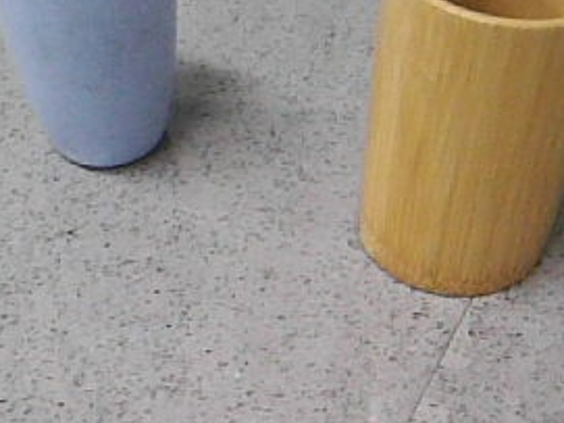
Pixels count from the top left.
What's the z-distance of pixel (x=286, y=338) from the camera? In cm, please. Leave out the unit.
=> 39.8
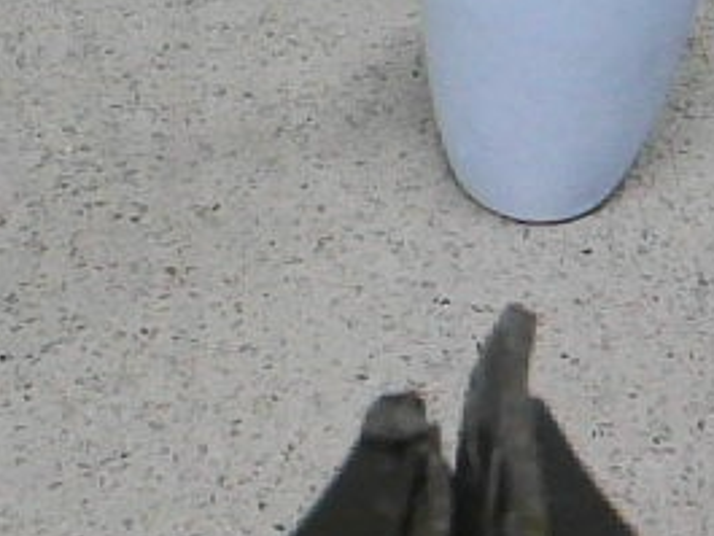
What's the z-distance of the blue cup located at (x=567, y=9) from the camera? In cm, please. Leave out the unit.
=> 30.3
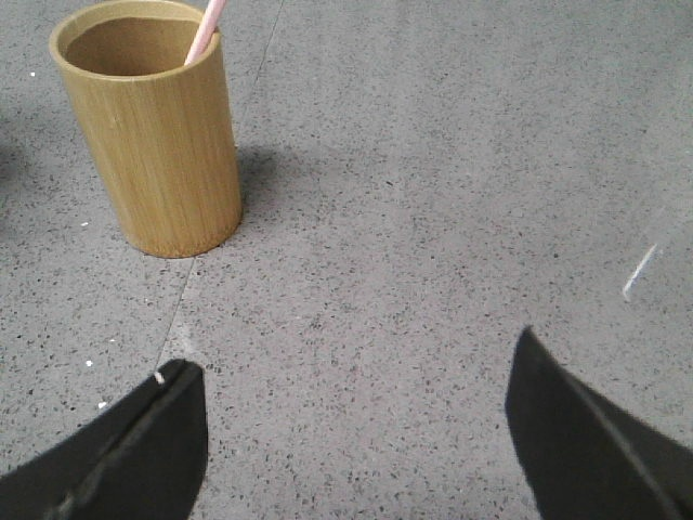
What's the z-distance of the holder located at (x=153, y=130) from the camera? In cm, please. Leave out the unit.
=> 27.1
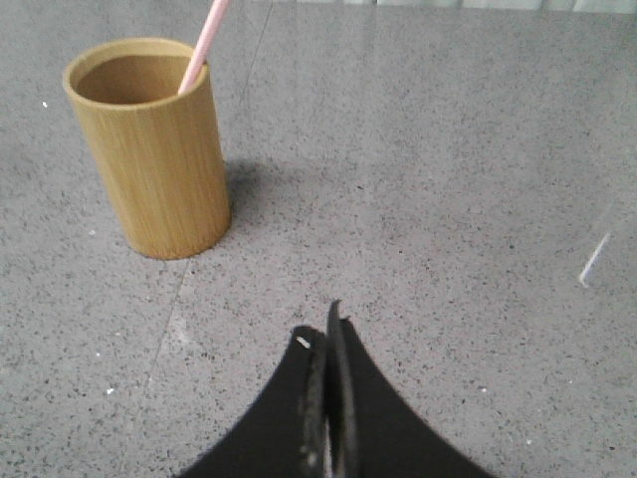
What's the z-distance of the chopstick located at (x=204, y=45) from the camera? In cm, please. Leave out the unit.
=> 29.0
